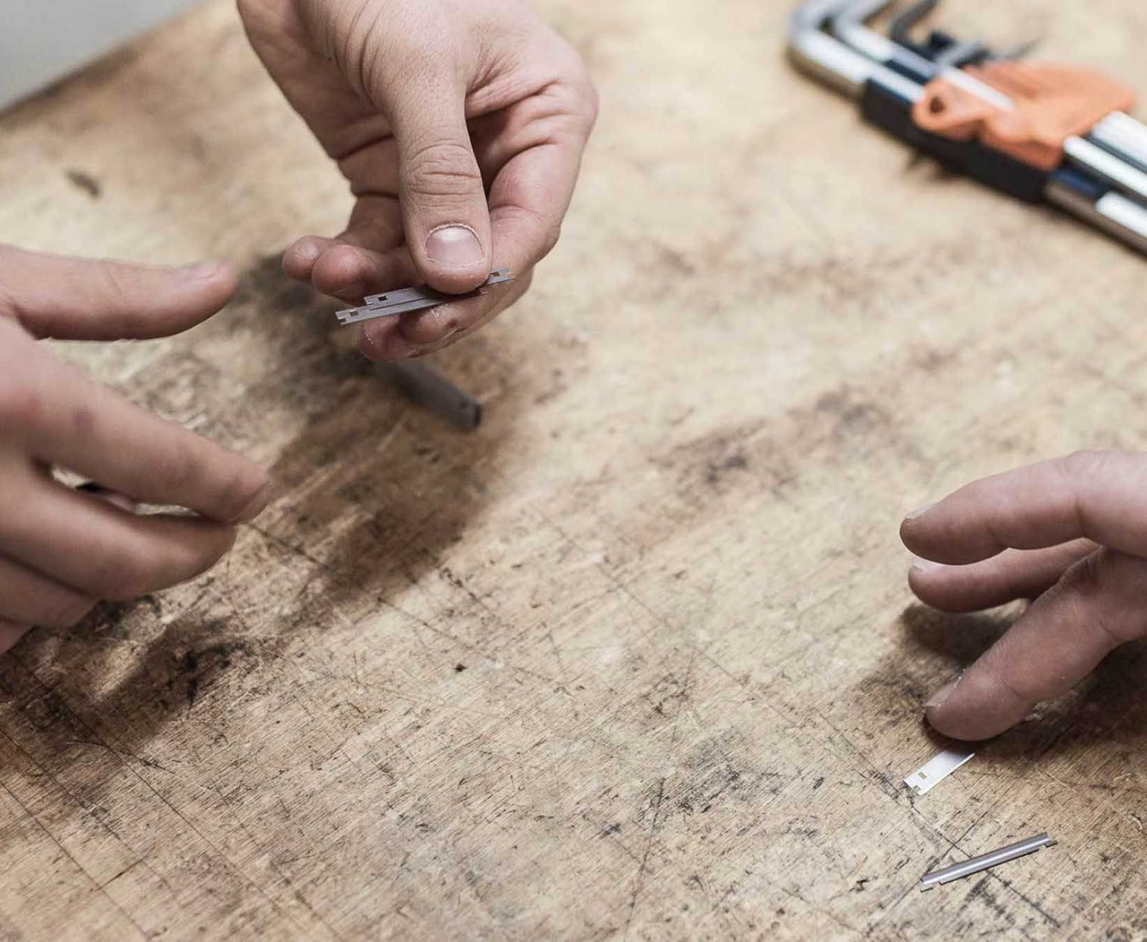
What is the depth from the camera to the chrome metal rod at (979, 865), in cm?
63.7
